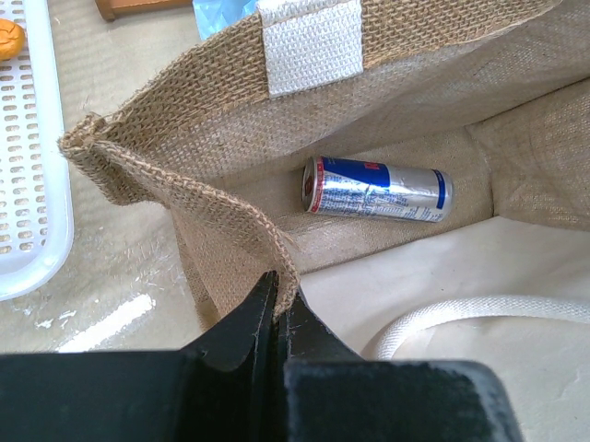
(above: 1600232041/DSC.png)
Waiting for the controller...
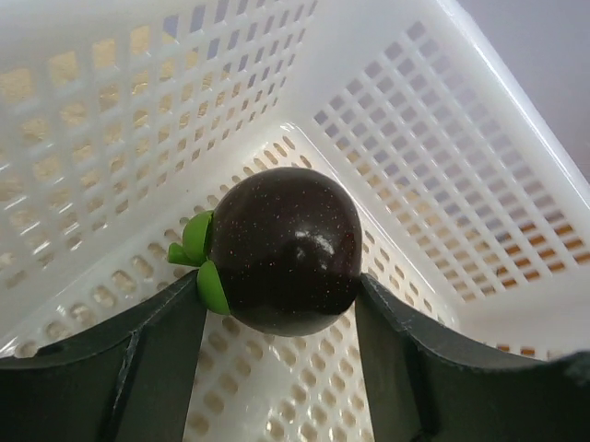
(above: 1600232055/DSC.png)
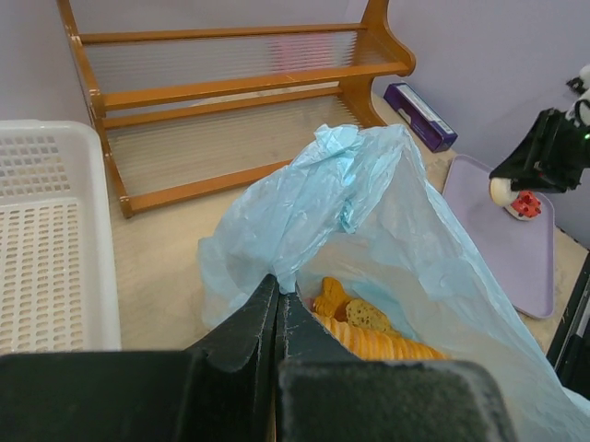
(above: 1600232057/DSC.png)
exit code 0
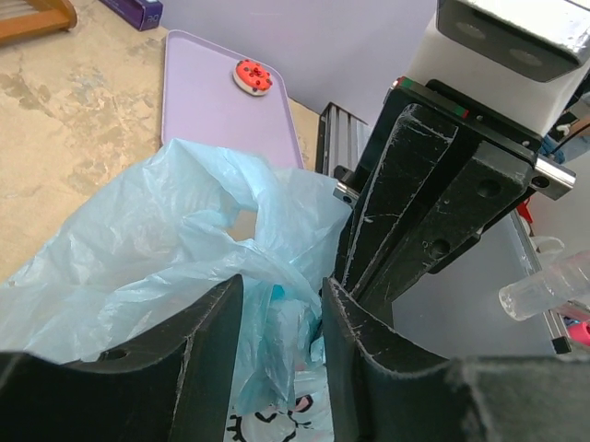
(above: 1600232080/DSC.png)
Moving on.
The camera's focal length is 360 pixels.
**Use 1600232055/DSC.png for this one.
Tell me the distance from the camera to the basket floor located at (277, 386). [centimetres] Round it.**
17cm

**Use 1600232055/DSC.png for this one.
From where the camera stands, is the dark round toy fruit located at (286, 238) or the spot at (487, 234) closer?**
the dark round toy fruit located at (286, 238)

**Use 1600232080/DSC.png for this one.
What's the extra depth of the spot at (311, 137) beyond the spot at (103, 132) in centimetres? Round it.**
23cm

